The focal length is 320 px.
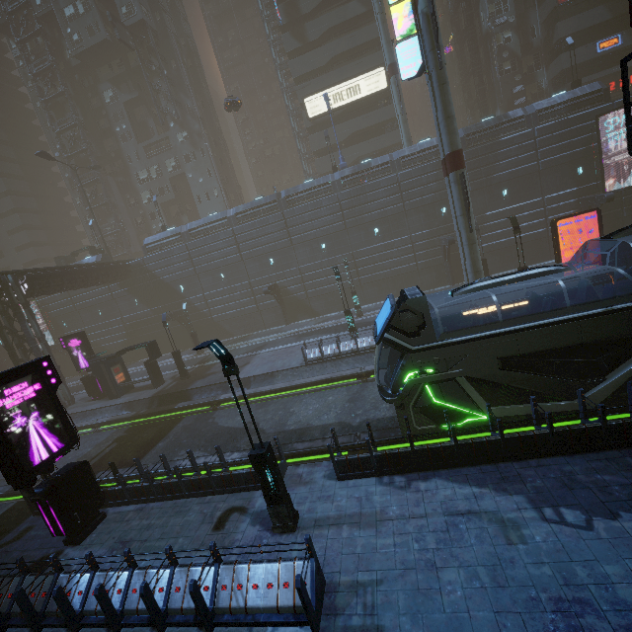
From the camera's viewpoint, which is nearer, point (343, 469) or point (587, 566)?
point (587, 566)

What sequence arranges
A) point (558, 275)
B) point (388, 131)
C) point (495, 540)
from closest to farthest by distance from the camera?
point (495, 540), point (558, 275), point (388, 131)

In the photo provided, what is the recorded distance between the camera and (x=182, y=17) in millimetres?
48844

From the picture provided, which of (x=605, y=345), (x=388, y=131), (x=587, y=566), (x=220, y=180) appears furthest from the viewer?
(x=220, y=180)

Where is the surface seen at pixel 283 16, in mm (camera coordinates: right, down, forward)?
(-3958, -36959, 38969)

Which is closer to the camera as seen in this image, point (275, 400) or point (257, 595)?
point (257, 595)

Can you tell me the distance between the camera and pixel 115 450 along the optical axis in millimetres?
19125

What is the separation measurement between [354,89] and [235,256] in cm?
2563

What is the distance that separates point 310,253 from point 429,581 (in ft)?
99.5

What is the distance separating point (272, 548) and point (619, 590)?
702 cm

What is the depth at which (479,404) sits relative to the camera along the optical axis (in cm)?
1030

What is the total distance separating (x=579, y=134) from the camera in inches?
1077

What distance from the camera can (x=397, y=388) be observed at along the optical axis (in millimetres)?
10422

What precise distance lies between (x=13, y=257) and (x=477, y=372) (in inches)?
3058

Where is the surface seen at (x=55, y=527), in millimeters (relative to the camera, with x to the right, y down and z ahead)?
(-8286, 6745, 10062)

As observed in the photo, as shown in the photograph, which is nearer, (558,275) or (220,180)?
(558,275)

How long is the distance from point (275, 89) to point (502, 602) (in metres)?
80.8

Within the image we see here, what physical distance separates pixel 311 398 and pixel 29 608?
42.4 ft

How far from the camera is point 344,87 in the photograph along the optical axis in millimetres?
39000

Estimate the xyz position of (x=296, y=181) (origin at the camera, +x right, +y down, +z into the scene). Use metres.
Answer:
(-4.24, -29.70, 69.62)

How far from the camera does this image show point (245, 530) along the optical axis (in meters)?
8.95

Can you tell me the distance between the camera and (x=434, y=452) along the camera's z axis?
9.05m

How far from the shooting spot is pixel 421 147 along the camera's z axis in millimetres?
30250
